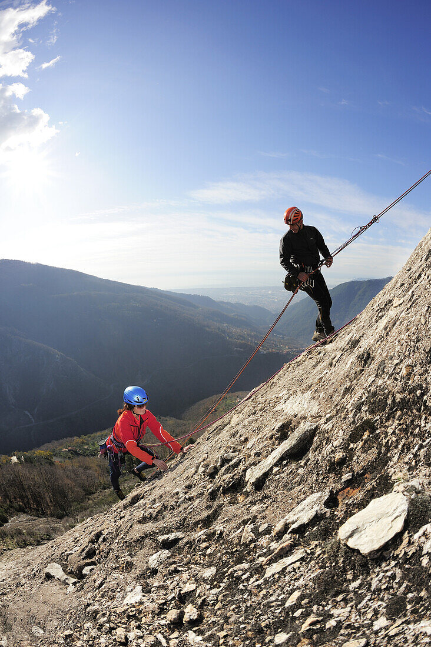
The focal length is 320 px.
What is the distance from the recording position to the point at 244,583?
4012mm

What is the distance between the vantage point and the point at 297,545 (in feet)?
12.8

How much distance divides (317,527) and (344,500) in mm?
465

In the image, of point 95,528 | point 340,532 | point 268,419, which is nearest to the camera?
point 340,532

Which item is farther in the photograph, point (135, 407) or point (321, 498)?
point (135, 407)

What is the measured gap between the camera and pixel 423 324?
4.47 m

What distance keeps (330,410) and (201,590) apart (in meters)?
3.17

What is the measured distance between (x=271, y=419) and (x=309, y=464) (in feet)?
5.99

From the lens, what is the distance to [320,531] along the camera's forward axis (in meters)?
3.80

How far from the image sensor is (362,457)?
411 centimetres

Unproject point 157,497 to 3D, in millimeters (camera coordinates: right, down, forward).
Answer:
(-1302, 3907, 7133)

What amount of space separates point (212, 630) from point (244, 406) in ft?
16.9

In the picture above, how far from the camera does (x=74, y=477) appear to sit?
178 feet

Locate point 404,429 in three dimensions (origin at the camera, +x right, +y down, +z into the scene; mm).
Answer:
(2336, 1308, 3932)

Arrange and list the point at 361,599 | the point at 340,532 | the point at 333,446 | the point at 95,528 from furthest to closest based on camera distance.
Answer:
the point at 95,528
the point at 333,446
the point at 340,532
the point at 361,599

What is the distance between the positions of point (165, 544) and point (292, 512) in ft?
8.46

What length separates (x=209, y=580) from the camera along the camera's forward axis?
4367 millimetres

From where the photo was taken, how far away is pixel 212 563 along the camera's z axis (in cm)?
459

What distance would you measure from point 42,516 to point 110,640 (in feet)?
68.1

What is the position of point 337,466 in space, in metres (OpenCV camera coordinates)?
(1.67, 1.95, 4.33)

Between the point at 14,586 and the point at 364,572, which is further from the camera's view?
the point at 14,586

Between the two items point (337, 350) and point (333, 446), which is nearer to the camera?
point (333, 446)

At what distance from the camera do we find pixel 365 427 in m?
4.35
